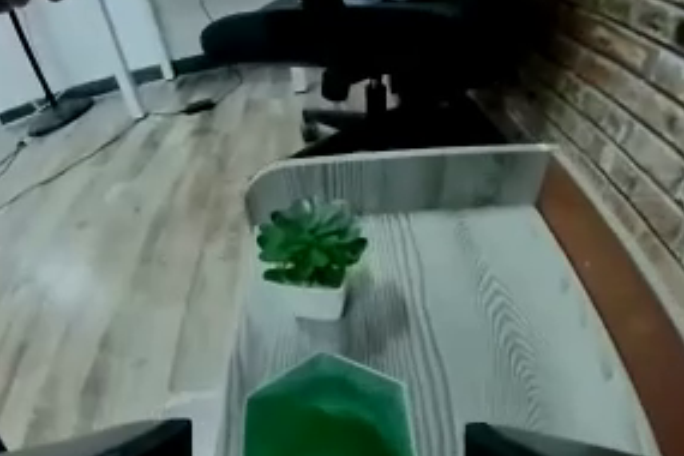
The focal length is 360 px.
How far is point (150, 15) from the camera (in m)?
1.657
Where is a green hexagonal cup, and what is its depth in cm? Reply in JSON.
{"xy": [351, 411], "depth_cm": 13.8}
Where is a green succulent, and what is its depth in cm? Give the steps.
Location: (310, 246)
Opposite edges: (257, 239), (362, 247)
Span in the image = √((362 − 257)² + (247 − 239)²) = 105 px
Physical span ≈ 7.0 cm
Distance = focal length × physical span / span in the image = 360 × 7.0 / 105 = 24.0 cm
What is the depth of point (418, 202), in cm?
33.9
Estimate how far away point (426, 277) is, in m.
0.287
